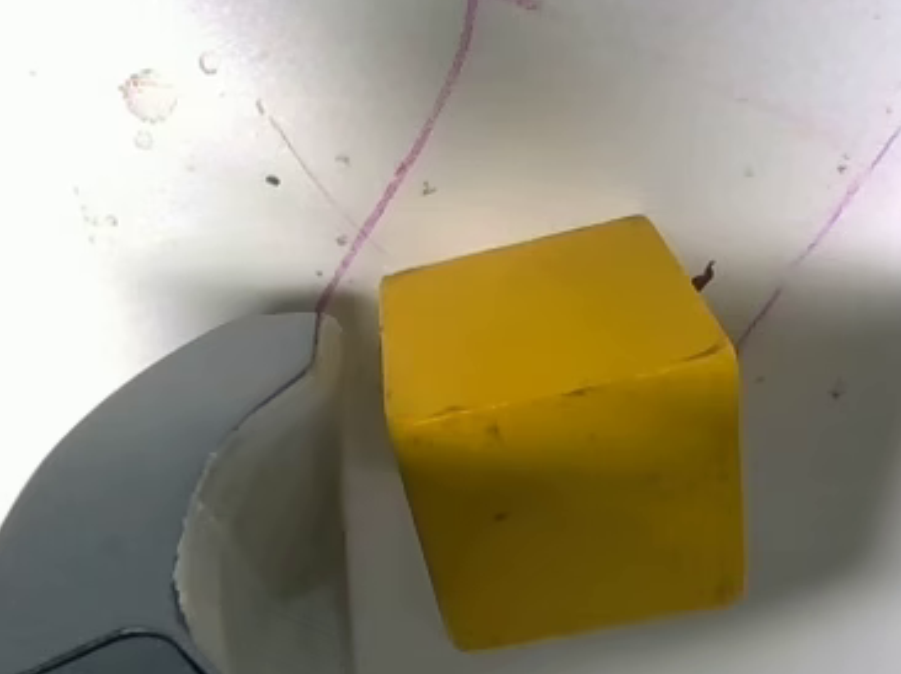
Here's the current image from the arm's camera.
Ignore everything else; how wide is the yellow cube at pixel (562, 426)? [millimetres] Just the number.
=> 40
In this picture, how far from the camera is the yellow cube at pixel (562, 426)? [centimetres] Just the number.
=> 11.3
